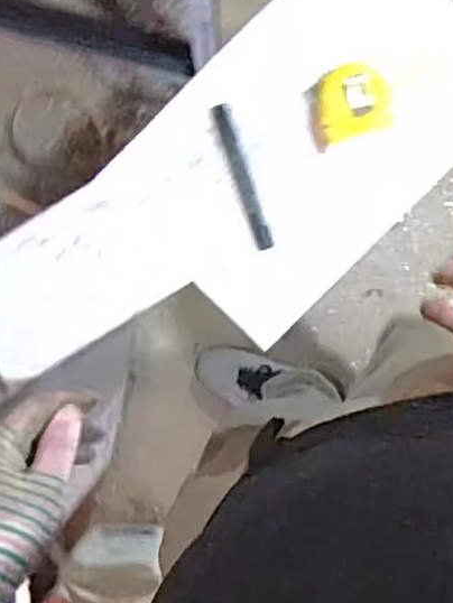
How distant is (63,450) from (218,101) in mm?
304

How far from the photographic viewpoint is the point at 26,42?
1.447m

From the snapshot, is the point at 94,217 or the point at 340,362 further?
the point at 340,362

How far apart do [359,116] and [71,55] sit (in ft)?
3.200

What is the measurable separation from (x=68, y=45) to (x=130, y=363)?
641mm

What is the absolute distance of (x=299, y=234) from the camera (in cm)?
61.3

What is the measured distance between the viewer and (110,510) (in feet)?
4.549

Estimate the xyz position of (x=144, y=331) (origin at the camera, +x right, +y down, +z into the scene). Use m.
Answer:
(-0.154, 0.055, 1.376)

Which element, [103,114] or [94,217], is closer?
[94,217]

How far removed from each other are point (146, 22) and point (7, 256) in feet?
2.936

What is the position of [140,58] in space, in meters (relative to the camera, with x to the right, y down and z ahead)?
(-0.164, -0.466, 1.385)

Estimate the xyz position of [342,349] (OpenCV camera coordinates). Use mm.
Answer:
(223, 91, 1396)

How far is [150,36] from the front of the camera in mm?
1383

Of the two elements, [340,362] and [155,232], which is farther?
[340,362]

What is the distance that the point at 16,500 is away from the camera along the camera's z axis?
0.478 m

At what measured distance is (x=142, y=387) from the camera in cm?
139.8

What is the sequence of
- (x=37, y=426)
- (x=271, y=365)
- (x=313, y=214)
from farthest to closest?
(x=271, y=365), (x=313, y=214), (x=37, y=426)

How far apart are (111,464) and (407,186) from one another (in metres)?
0.952

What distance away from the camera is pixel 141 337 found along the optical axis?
1.378m

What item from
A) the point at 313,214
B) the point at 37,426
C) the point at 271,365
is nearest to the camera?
the point at 37,426

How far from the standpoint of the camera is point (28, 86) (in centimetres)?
138.4

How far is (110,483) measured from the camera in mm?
1389

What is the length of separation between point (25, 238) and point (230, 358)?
75.6 cm
